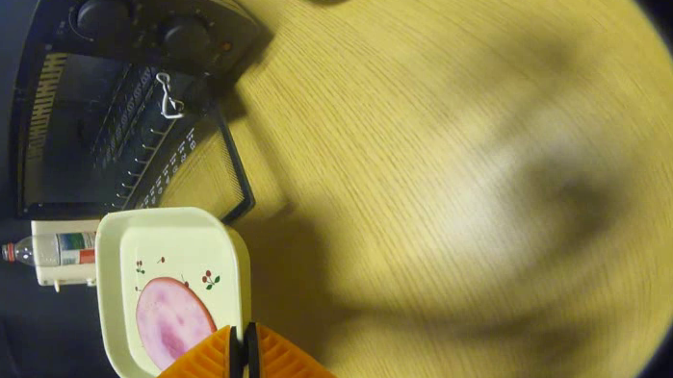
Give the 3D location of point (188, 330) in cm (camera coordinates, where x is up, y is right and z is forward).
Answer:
(-9.6, -8.2, 14.8)

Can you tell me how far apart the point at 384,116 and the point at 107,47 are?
197 millimetres

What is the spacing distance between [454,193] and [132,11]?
236mm

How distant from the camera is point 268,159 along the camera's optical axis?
24.3 cm

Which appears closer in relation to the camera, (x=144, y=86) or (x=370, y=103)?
(x=370, y=103)

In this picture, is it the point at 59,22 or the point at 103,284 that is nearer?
the point at 59,22

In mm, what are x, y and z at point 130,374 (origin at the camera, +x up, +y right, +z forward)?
(-164, -142, 153)

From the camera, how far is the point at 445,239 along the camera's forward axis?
0.552 ft

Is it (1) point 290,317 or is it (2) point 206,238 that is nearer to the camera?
(2) point 206,238

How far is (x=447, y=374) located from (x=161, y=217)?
0.213m

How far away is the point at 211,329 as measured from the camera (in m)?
0.141

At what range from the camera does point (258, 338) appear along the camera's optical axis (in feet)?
0.383

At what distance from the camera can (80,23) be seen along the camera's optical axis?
11.1 cm

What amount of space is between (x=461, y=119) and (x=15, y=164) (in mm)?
364

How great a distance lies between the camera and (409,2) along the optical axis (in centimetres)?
17.1

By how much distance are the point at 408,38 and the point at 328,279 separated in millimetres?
192

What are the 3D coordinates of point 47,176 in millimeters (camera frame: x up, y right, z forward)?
(23, -334, 244)

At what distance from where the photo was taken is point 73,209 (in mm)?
280

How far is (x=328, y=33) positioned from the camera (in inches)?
8.17

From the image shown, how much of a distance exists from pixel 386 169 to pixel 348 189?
0.101 ft

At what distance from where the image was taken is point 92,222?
407 mm

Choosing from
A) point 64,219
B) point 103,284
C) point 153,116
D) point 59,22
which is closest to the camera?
point 59,22

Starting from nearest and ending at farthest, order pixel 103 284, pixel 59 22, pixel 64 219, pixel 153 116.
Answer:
pixel 59 22 < pixel 103 284 < pixel 153 116 < pixel 64 219
